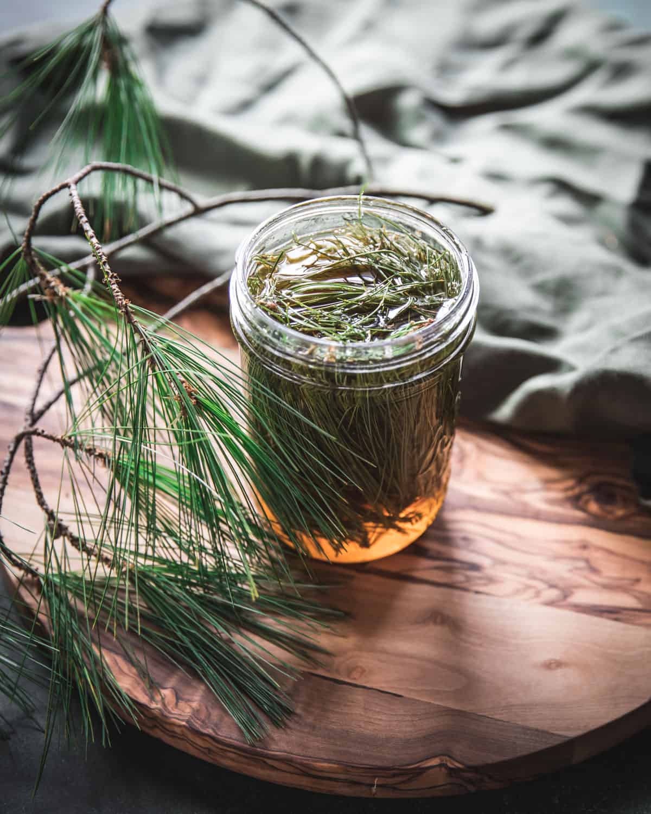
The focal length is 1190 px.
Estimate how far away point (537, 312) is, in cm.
54.2
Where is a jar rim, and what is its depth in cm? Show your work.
Pixel: (375, 347)
Opposite edges: (236, 259), (475, 300)
Size in the image = sqrt((475 - 236)**2 + (300 - 259)**2) = 242 px
Real size ~ 8.4 cm
Depth = focal length * real size / size in the image = 1190 * 8.4 / 242 = 41.3 cm
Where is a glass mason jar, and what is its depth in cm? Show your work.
Pixel: (357, 394)
Opposite edges: (338, 198), (370, 557)
Size in the image = sqrt((370 - 338)**2 + (557 - 198)**2) = 360 px
Real size ~ 12.6 cm
Depth = focal length * real size / size in the image = 1190 * 12.6 / 360 = 41.6 cm
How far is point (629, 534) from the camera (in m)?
0.485
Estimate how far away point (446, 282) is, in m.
0.427
